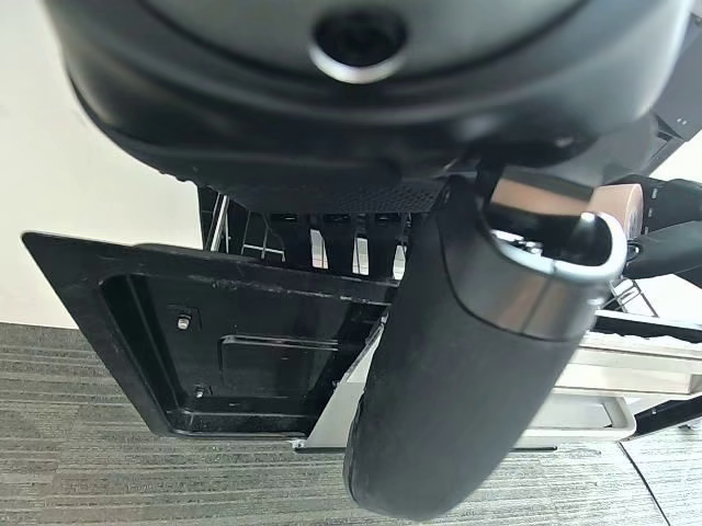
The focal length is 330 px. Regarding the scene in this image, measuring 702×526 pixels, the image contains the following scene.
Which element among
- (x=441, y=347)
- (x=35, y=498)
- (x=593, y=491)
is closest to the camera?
(x=441, y=347)

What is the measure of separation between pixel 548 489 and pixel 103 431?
999 mm

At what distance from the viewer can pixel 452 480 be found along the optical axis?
0.082m

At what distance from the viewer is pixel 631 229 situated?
32.0 cm

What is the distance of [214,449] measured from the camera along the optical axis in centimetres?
65.4

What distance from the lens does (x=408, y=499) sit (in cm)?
9.1

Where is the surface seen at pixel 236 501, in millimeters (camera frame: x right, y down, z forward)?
(-243, 418, 618)

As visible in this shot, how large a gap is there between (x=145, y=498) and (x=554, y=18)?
79.7cm

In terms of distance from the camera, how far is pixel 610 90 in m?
0.048

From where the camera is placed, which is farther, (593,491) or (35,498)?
(593,491)

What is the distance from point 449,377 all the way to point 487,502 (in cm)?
90.3

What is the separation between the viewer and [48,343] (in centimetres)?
67.6

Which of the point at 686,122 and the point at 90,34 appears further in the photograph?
the point at 686,122

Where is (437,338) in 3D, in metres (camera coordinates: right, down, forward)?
(0.013, 0.012, 0.064)

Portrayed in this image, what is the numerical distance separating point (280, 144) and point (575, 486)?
1128mm

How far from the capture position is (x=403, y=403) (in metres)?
0.077

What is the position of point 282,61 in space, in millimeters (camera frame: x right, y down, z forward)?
(-12, -30, 47)

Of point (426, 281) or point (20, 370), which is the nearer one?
point (426, 281)

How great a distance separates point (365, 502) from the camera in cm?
10.3

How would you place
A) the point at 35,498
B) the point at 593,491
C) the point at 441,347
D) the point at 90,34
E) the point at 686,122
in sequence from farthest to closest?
the point at 593,491 → the point at 35,498 → the point at 686,122 → the point at 441,347 → the point at 90,34

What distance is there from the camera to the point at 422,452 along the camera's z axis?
0.079 m

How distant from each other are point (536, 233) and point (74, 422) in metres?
0.843
